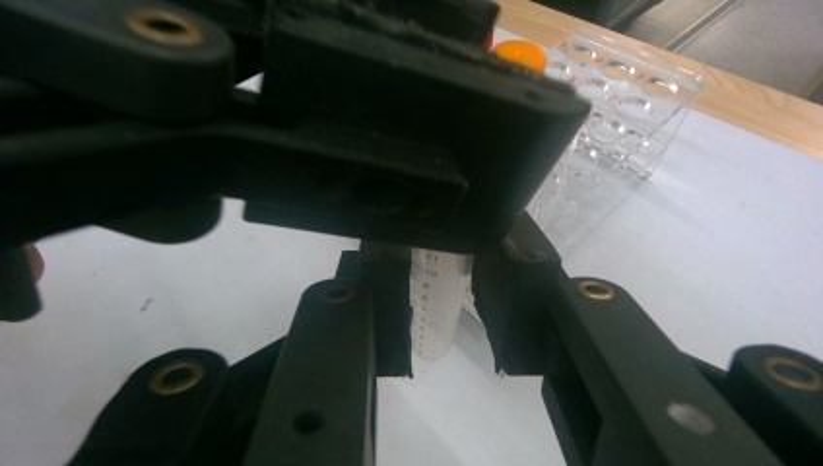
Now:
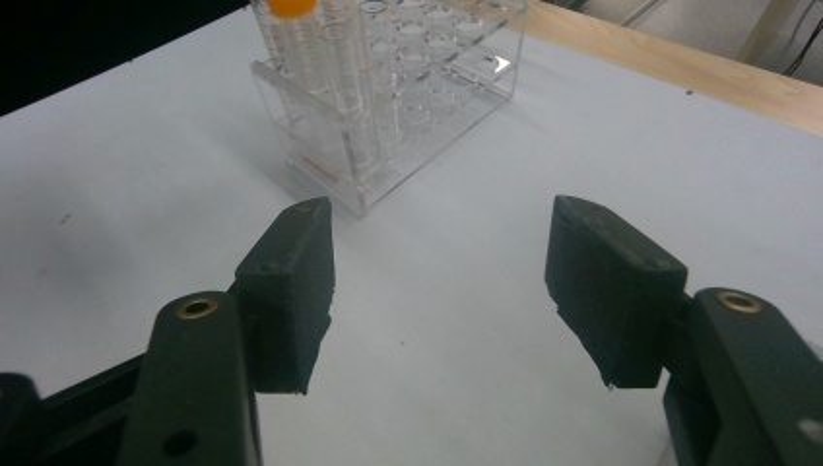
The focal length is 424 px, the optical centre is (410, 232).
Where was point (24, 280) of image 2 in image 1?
[105, 387]
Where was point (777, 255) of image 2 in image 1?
out of view
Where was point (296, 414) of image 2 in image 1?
out of view
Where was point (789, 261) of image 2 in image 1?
out of view
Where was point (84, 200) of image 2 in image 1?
[166, 281]
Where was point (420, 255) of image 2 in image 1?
hidden
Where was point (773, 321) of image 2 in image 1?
on the gripper
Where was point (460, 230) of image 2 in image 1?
hidden
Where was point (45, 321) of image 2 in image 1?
hidden
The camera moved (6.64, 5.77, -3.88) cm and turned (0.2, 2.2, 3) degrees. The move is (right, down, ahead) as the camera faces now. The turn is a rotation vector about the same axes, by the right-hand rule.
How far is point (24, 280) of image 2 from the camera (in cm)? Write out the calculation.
Match in image 1: (105, 387)
Lens distortion: small
Without the rotation = (105, 387) rotated by (-0.2, -2.2, -3) degrees = (88, 410)
Disparity in y = 410 - 280 = 130 px
Pixels from centre = 410 - 232 = 178 px
Depth = (focal length * move down - pixels from centre * move ahead) / disparity = (424 * 5.77 - 178 * (-3.88)) / 130 = (2446.48 - (-690.64)) / 130 = 3137.12 / 130 = 24.1 cm
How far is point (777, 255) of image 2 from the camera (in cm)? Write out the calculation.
Match in image 1: out of view, so can't triangulate
Estimated depth ~ 22.6 cm
